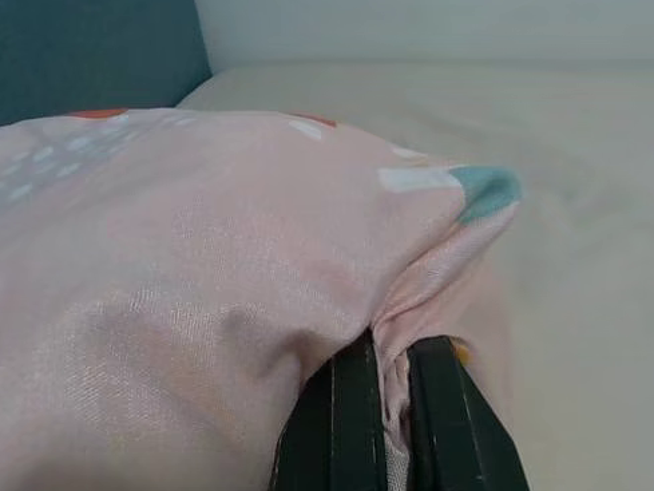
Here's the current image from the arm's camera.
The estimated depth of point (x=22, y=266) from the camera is 95 mm.
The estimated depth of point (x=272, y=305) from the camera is 85 mm.
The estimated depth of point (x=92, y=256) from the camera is 90 mm.
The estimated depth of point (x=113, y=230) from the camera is 96 mm.
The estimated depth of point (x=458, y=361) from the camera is 87 mm.
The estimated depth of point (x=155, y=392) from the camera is 75 mm.
